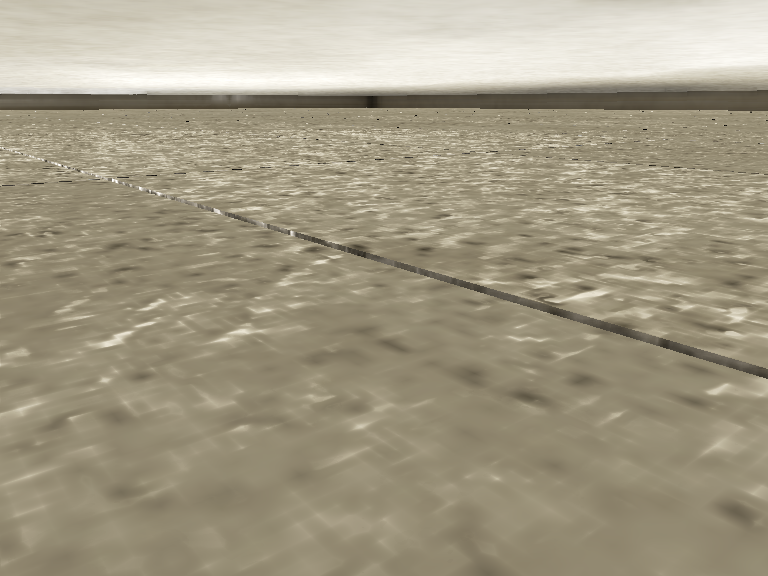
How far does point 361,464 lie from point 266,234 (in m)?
0.258

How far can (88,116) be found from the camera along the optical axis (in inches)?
145.81

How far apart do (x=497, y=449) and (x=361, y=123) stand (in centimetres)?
234.1

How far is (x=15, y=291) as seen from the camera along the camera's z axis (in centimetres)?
26.4

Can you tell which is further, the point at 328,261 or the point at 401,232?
the point at 401,232

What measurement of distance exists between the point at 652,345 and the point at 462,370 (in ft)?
0.218

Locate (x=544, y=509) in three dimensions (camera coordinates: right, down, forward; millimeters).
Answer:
(31, 43, 122)

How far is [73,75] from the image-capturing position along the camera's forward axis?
8.251 ft

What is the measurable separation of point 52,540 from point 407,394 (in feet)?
0.289

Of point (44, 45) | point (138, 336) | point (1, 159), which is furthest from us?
point (44, 45)

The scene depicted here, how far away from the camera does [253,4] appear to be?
2.317 ft

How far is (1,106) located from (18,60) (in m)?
6.685

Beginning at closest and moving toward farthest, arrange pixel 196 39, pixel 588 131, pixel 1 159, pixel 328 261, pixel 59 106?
pixel 328 261, pixel 1 159, pixel 196 39, pixel 588 131, pixel 59 106

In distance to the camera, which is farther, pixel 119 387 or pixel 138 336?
pixel 138 336

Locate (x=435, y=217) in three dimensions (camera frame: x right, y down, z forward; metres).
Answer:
(0.035, -0.048, 0.432)

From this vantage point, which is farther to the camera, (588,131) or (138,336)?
(588,131)

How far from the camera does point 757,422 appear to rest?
0.155 meters

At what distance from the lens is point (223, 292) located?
0.262m

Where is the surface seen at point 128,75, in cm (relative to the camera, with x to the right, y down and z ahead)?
(-101.4, -84.4, 252.2)

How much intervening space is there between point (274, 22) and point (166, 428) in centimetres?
82.0

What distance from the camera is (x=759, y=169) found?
0.737 meters

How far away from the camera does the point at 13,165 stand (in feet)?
2.613

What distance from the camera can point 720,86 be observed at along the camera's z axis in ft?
14.494
